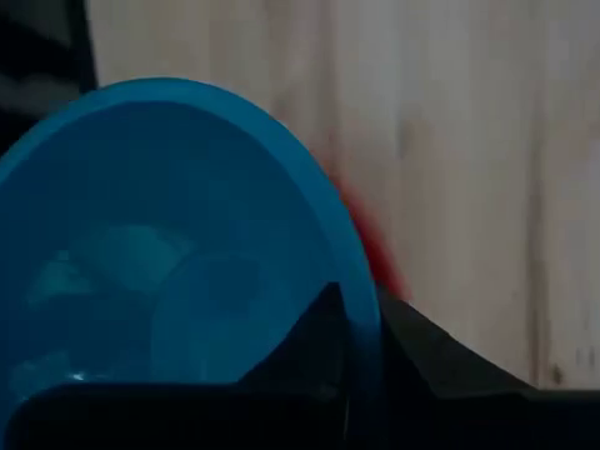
Quick one: depth of the spot at (500, 339)?
1) 0.070 m
2) 0.144 m
3) 0.299 m
4) 0.619 m
-> 3
Quick one: depth of the spot at (563, 310)?
1) 0.192 m
2) 0.284 m
3) 0.420 m
4) 0.129 m
-> 2
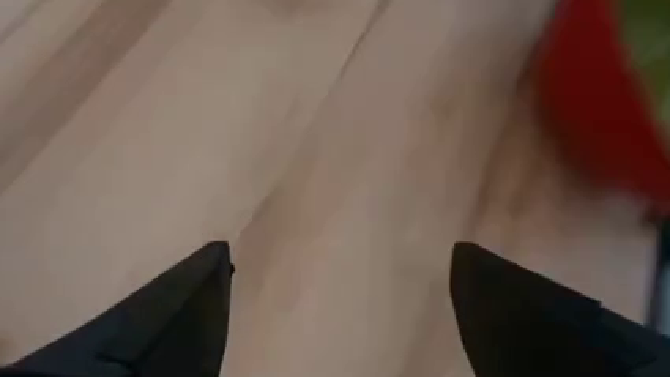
Quick one: depth of the spot at (443, 71)?
1) 0.397 m
2) 0.850 m
-> 1
Quick one: depth of the spot at (595, 357)?
1) 0.281 m
2) 0.173 m
3) 0.107 m
4) 0.066 m
-> 4
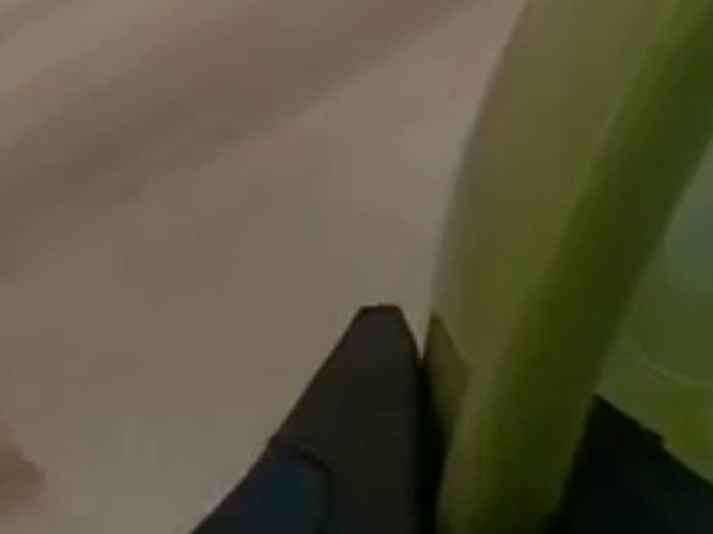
Quick one: depth of the spot at (193, 219)?
1) 0.123 m
2) 0.252 m
-> 2
Quick one: depth of the spot at (369, 398)?
1) 0.082 m
2) 0.042 m
-> 1
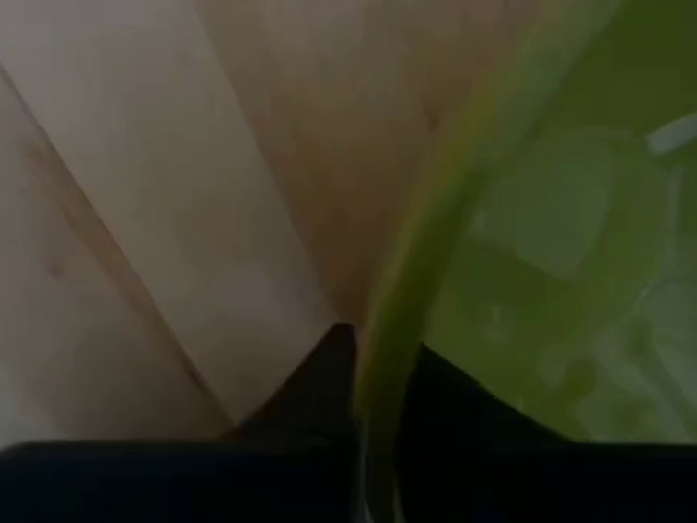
Quick one: depth of the spot at (82, 262)?
1) 0.252 m
2) 0.128 m
-> 2
Quick one: depth of the spot at (22, 361)?
1) 0.132 m
2) 0.396 m
3) 0.229 m
-> 1
